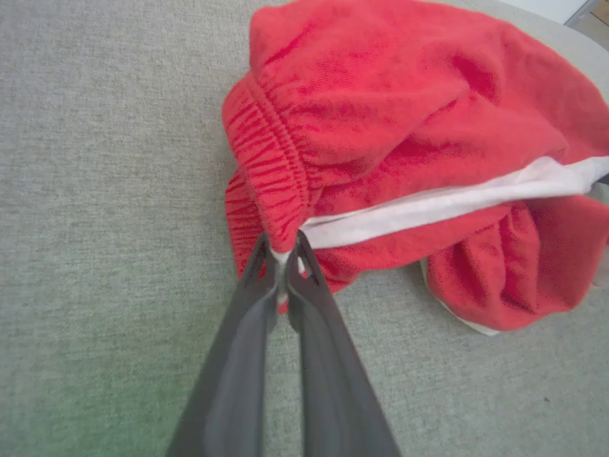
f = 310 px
Input: In this image, which is closer: the gathered waistband near <271, 158> or the spot at pixel <494, 220>?
Output: I'd say the gathered waistband near <271, 158>.
Input: Which would the camera see as farther away: the spot at pixel <513, 394> or the spot at pixel <170, 322>?
Output: The more distant is the spot at pixel <513, 394>.
Input: What distance separates the spot at pixel <134, 224> from the camera (m)? Round it.
Output: About 0.10 m.
Input: Is the spot at pixel <61, 419> or the spot at pixel <122, 73> the nearer one?
Output: the spot at pixel <61, 419>
Input: 0.053 m — is the spot at pixel <15, 362> closer than that to the camera? Reply YES or NO.
Output: NO
Input: Distance from the gathered waistband near <271, 158> to the spot at pixel <494, 220> (m)? Round it.
Output: Estimated: 0.10 m.
